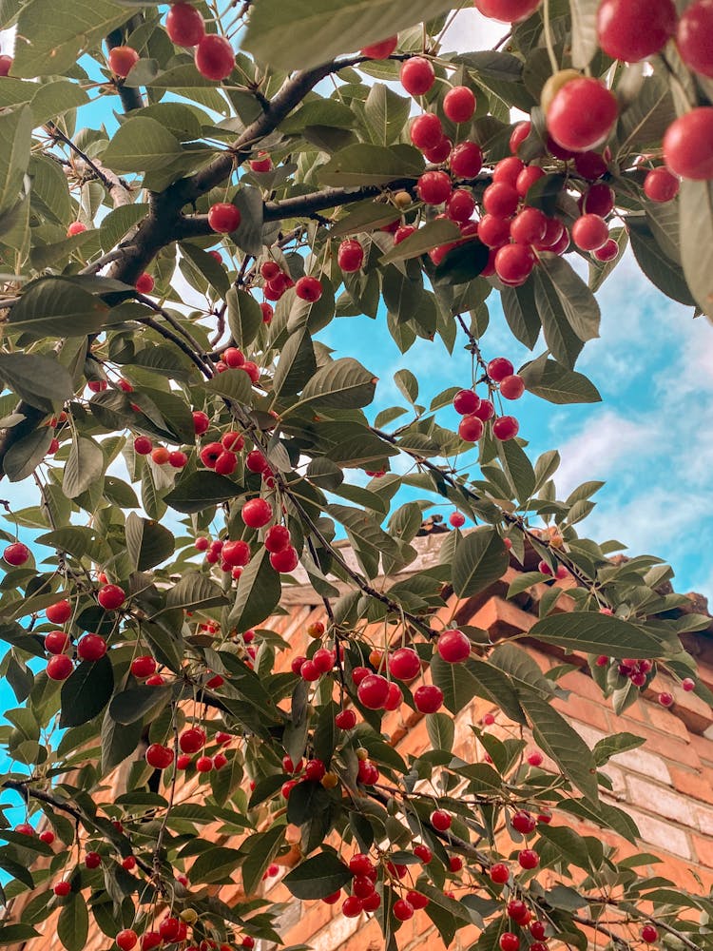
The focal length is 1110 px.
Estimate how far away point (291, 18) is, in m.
0.30
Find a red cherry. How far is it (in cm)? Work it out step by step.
Location: (582, 114)
Edges: (562, 146), (602, 83)
Size in the image = sqrt((602 - 562)^2 + (146 - 83)^2) = 75 px
Real size ≈ 2.1 cm
Distance = focal length * real size / size in the image = 1110 * 2.1 / 75 = 31.1 cm
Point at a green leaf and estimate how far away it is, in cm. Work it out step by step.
Location: (598, 635)
Edges: (534, 625), (665, 647)
Size in the image = sqrt((665 - 534)^2 + (647 - 625)^2) = 133 px
Real size ≈ 6.5 cm
Distance = focal length * real size / size in the image = 1110 * 6.5 / 133 = 54.2 cm
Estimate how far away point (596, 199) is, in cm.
45.3
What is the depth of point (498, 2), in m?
0.32
